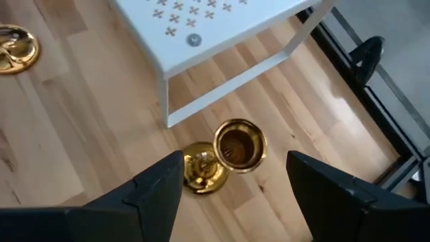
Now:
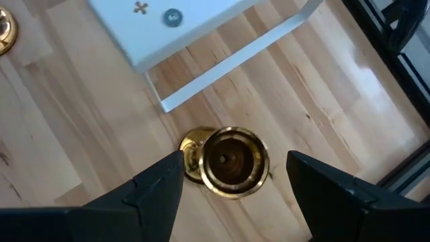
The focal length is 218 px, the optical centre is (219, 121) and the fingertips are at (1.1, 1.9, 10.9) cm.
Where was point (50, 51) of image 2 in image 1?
[67, 70]
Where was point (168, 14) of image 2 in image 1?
[191, 37]
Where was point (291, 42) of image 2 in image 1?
[277, 74]
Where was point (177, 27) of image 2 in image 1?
[197, 46]
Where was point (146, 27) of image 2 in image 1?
[174, 45]
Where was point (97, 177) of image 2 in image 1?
[99, 184]
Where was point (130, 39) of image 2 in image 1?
[161, 52]
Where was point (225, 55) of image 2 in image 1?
[221, 81]
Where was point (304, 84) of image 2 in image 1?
[289, 109]
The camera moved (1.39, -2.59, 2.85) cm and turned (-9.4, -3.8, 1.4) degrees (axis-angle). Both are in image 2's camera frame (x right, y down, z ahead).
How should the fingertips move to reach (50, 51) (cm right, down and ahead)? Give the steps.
In image 1: (67, 70)
Lens distortion: small
Without the rotation = (67, 70) rotated by (9.4, 3.8, -1.4) degrees = (79, 37)
Parallax in x = 79 - 50 = 29 px
Pixels from centre = 79 - 219 = -140 px
Depth = (focal length * move right - pixels from centre * move ahead) / parallax = (218 * 1.39 - (-140) * 2.85) / 29 = (303.02 - (-399)) / 29 = 702.02 / 29 = 24.2 cm
Right of the camera ~ -19.0 cm
Down from the camera ~ -7.8 cm
From the fingertips = (right, down, depth) - fingertips = (-19.0, -7.8, 24.2) - (1.1, 1.9, 10.9) = (-20.1, -9.7, 13.3) cm
Between the fingers? no
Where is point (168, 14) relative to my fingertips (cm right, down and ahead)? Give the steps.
In image 1: (191, 37)
Lens distortion: small
Without the rotation = (191, 37) rotated by (9.4, 3.8, -1.4) degrees = (201, -6)
Parallax in x = 201 - 168 = 33 px
Pixels from centre = 201 - 219 = -18 px
Depth = (focal length * move right - pixels from centre * move ahead) / parallax = (218 * 1.39 - (-18) * 2.85) / 33 = (303.02 - (-51.3)) / 33 = 354.32 / 33 = 10.7 cm
Right of the camera = (x - centre x) * depth / focal length = (168 - 219) * 10.7 / 218 = -2.5 cm
Down from the camera = (y - centre y) * depth / focal length = (14 - 121) * 10.7 / 218 = -5.3 cm
From the fingertips = (right, down, depth) - fingertips = (-2.5, -5.3, 10.7) - (1.1, 1.9, 10.9) = (-3.6, -7.2, -0.2) cm
Between the fingers? no
